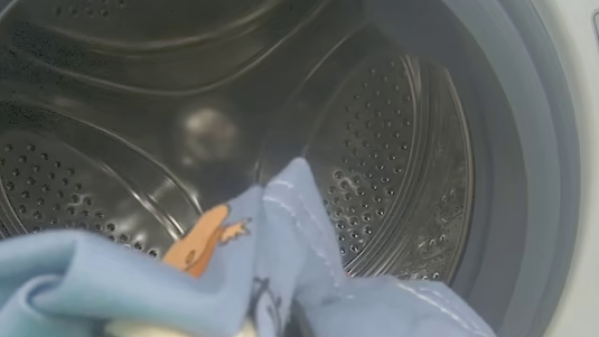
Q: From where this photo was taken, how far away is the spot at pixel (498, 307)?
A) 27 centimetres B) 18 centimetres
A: A
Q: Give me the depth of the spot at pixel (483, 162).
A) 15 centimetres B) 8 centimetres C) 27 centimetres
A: C
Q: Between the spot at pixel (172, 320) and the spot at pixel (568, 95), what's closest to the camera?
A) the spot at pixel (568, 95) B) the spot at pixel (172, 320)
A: B
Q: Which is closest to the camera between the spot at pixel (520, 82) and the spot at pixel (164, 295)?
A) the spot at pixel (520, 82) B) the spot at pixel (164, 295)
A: B
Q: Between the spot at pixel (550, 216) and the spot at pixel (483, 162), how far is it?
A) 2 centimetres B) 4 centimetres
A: B
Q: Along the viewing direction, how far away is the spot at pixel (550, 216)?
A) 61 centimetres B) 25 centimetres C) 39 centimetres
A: B
